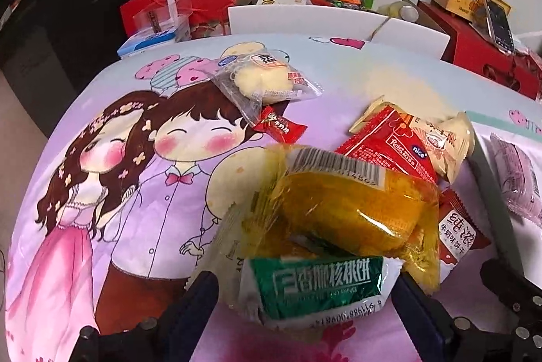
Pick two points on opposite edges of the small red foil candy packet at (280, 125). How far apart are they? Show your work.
True size ≈ 2.1 cm
Opposite edges: (273, 139), (285, 117)
Apparent size = sqrt((285 - 273)^2 + (139 - 117)^2) = 25 px
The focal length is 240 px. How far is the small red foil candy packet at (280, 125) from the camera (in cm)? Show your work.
Distance = focal length * true size / apparent size = 240 * 2.1 / 25 = 20.2 cm
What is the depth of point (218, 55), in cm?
26.9
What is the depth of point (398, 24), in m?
0.307
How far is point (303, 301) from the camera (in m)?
0.096
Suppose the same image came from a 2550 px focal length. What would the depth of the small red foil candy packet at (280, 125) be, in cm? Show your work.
Distance = focal length * true size / apparent size = 2550 * 2.1 / 25 = 214.2 cm
